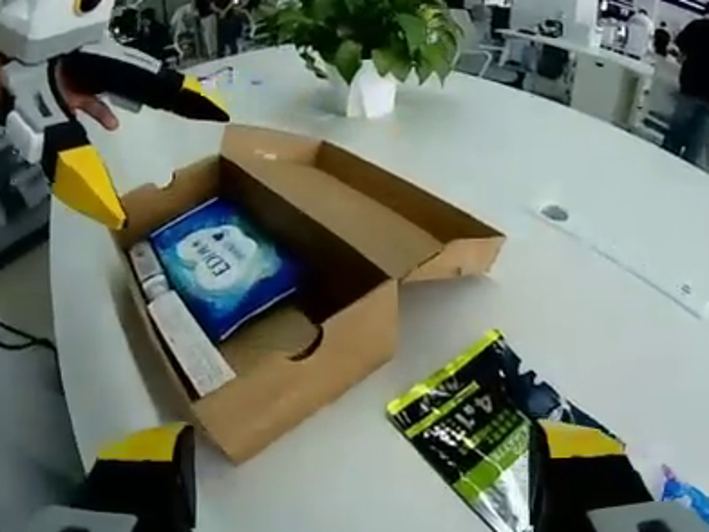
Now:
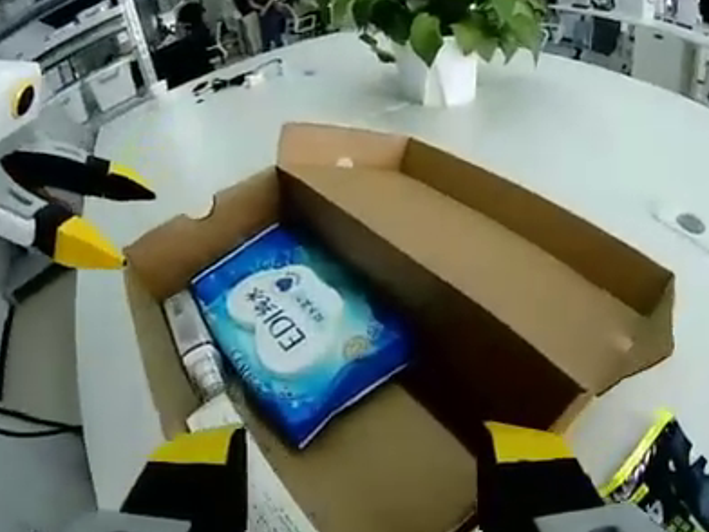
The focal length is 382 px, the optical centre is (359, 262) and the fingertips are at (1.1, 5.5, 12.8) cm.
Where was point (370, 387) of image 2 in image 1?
[271, 301]
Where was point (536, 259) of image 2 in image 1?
[396, 222]
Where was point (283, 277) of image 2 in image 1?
[218, 232]
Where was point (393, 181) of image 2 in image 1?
[306, 171]
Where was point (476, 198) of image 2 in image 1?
[366, 186]
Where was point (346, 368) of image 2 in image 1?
[255, 285]
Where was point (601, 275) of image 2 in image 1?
[440, 232]
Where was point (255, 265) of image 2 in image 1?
[199, 225]
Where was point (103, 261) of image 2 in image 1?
[92, 206]
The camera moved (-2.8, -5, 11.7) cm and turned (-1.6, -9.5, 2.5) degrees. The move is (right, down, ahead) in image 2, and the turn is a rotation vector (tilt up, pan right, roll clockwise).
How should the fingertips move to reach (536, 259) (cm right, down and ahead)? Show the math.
Match in image 1: (396, 222)
Lens distortion: too large to triangulate
Estimated depth ~ 26.9 cm
Right of the camera ~ 13.4 cm
Down from the camera ~ -0.2 cm
From the fingertips = (right, down, depth) - fingertips = (13.4, -0.2, 26.9) - (1.1, 5.5, 12.8) = (12.3, -5.7, 14.1) cm
Is that point where the fingertips would close? no
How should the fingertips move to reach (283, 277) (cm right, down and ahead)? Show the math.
Match in image 1: (218, 232)
Lens distortion: small
Without the rotation = (218, 232) rotated by (1.6, 9.5, -2.5) degrees = (285, 227)
Disparity in y = 227 - 277 = -50 px
Pixels from centre = 227 - 262 = -35 px
Depth = (focal length * move down - pixels from centre * move ahead) / disparity = (382 * (-5) - (-35) * 11.7) / (-50) = (-1910 - (-409.5)) / (-50) = -1500.5 / (-50) = 30.0 cm
Right of the camera = (x - centre x) * depth / focal length = (283 - 359) * 30.0 / 382 = -6.0 cm
Down from the camera = (y - centre y) * depth / focal length = (277 - 262) * 30.0 / 382 = 1.2 cm
From the fingertips = (right, down, depth) - fingertips = (-6.0, 1.2, 30.0) - (1.1, 5.5, 12.8) = (-7.1, -4.3, 17.2) cm
Is that point where the fingertips would close? no
